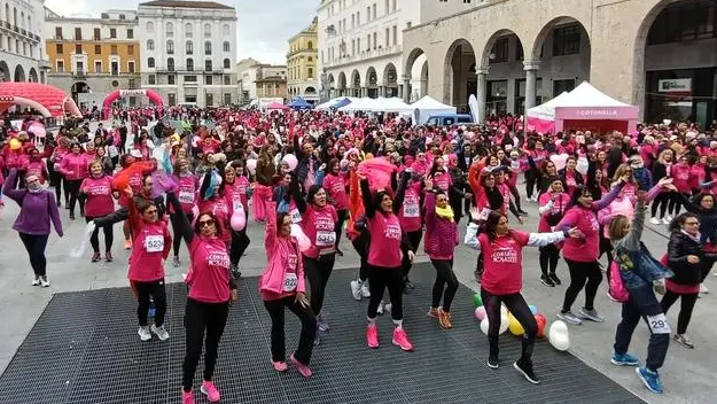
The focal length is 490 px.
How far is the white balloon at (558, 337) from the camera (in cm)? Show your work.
Edges: (558, 319), (558, 351)
True span ≈ 34.2 cm
Apparent span = 351 - 319 = 32 px
Depth = focal length × true span / apparent span = 490 × 34.2 / 32 = 523.7 cm
